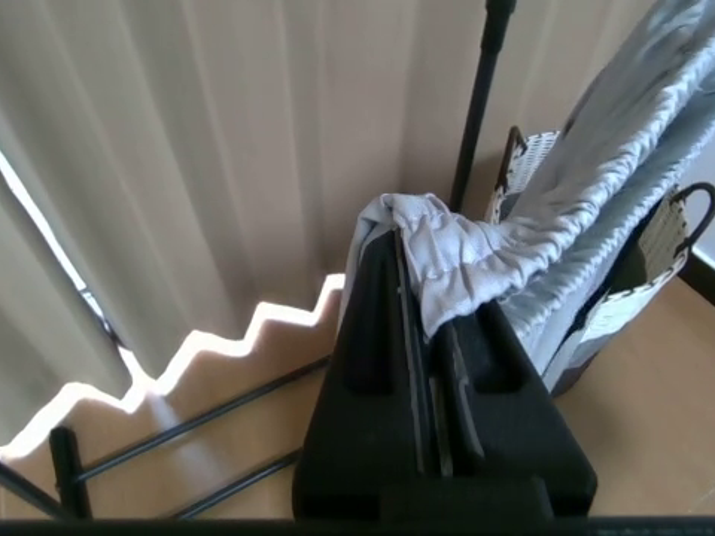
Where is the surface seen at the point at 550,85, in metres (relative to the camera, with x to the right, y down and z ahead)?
(0.436, -0.414, 1.071)

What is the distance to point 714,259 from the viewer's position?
1.286m

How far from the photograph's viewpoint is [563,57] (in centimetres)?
103.0

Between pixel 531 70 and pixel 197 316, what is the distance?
0.884 metres

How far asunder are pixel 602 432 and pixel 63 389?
3.817ft

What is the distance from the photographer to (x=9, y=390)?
92.6 centimetres

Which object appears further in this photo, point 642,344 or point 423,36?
point 642,344

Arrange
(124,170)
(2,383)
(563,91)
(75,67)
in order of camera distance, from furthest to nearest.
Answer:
(563,91) > (2,383) > (124,170) > (75,67)

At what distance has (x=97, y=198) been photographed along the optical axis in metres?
0.761

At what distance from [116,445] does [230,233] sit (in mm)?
496

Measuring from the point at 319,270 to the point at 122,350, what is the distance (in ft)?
1.435

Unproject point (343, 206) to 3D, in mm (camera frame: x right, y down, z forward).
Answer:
(-30, -130, 1014)

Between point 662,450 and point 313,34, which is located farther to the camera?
point 662,450

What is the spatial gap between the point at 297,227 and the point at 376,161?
0.204 metres

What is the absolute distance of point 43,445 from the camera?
979 mm

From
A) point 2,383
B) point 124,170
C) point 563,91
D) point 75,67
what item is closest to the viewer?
point 75,67

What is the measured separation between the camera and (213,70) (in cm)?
70.8

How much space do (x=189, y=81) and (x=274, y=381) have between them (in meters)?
0.643

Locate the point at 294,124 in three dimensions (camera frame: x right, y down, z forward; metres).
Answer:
(-0.107, -0.242, 0.815)

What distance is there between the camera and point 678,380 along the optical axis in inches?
44.74

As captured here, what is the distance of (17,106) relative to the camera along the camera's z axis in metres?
0.616

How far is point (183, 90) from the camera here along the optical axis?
70.5cm
